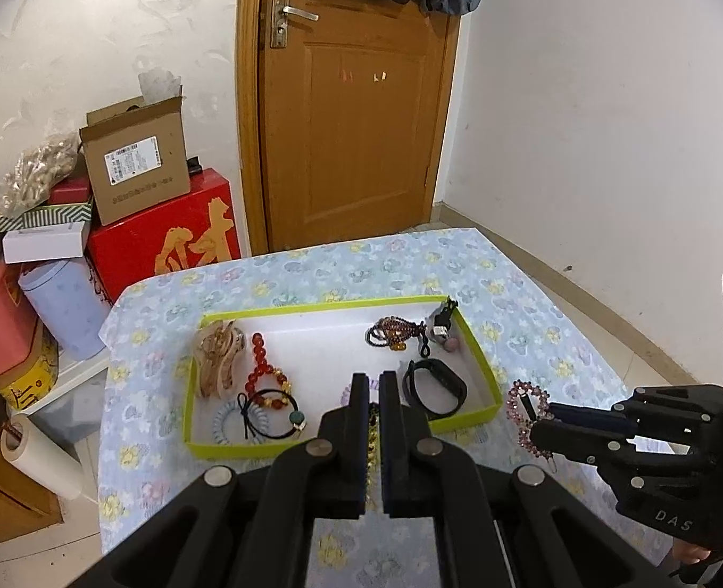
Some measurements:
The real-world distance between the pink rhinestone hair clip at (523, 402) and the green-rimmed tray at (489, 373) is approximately 13 cm.
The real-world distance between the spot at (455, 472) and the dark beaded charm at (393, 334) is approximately 29 cm.
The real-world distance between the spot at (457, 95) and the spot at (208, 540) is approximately 158 cm.
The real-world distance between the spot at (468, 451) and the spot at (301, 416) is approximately 15 cm.
